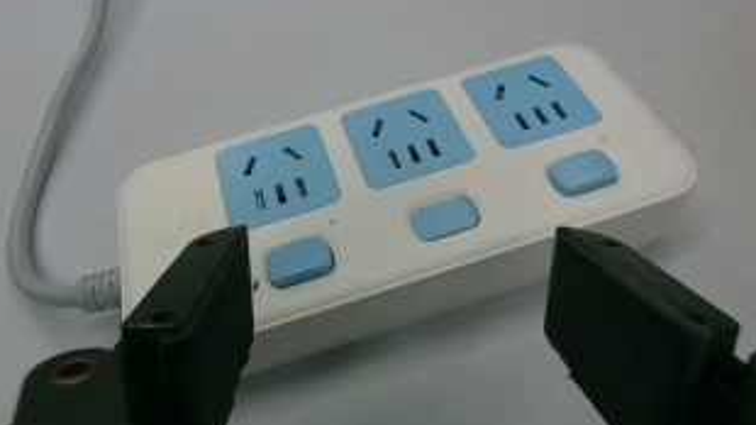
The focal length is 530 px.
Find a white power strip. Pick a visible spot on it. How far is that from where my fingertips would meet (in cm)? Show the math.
Where the fingertips would meet: pixel (403, 262), depth ~ 11.4 cm
White power strip: pixel (403, 196), depth ~ 15.4 cm
Forward = object depth - fingertip depth = 15.4 - 11.4 = 4.0 cm
Right of the fingertips ~ 0.3 cm
Down from the fingertips ~ -1.6 cm
Distance = sqrt(forward**2 + right**2 + down**2) = sqrt(4.0**2 + 0.3**2 + (-1.6)**2) = 4.3 cm
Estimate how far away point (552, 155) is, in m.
0.157
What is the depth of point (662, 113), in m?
0.200
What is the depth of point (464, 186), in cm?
15.4
